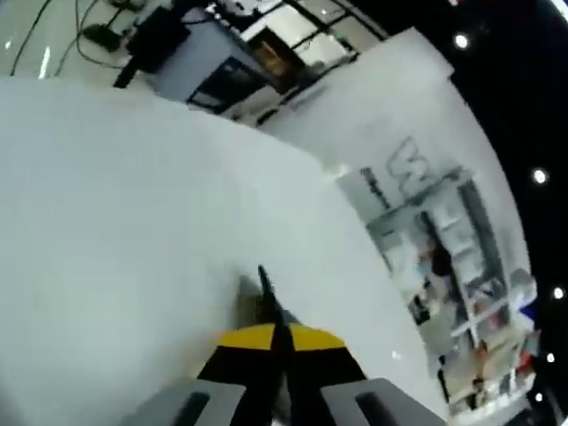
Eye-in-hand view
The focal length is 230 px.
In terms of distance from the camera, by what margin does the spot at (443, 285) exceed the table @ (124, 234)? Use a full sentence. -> Compared with the table @ (124, 234), the spot at (443, 285) is farther from the lens by 2.21 meters.
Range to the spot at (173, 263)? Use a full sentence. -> The distance between the camera and the spot at (173, 263) comes out to 0.14 meters.
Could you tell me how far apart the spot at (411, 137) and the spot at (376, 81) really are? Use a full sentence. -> The estimated distance from the spot at (376, 81) to the spot at (411, 137) is 0.73 meters.
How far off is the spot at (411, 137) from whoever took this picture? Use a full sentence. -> From the lens, the spot at (411, 137) is about 2.22 meters away.
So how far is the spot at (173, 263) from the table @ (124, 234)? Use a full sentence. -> Going straight from the spot at (173, 263) to the table @ (124, 234) covers 0.04 meters.
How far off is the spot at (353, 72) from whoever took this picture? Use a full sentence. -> The camera sees the spot at (353, 72) at a depth of 2.16 meters.
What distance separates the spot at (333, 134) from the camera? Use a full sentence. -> As far as I can tell, the spot at (333, 134) is 2.45 meters from the camera.
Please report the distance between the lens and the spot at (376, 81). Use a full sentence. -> The picture puts the spot at (376, 81) at a depth of 2.13 meters.
